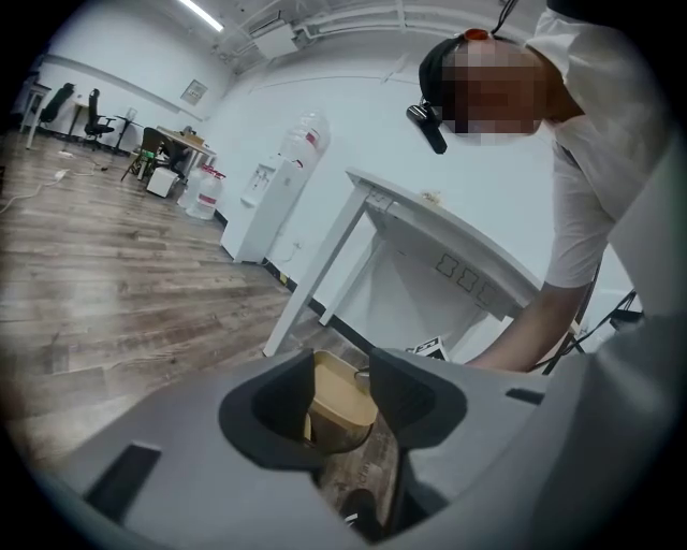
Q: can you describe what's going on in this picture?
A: it's a fisheye view of a bright room with white walls and a wood-look floor, with a gripper holding something tan in the foreground. someone in a white t-shirt and dark cap is leaning in on the right near a pale table. a water dispenser, some desks and office chairs are further back.
Q: Measure the straight-line distance from the white table at 451,232 to point 421,330. No need to be exact. Reply in plain English.
A: Somewhere around 73 centimetres.
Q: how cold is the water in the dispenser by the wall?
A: i can't tell the water's temperature from a photo.
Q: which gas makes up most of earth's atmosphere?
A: nitrogen
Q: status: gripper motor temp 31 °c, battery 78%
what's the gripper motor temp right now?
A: 31 °c
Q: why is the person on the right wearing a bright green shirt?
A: the shirt is actually white, not green, and i can't say why they chose it.
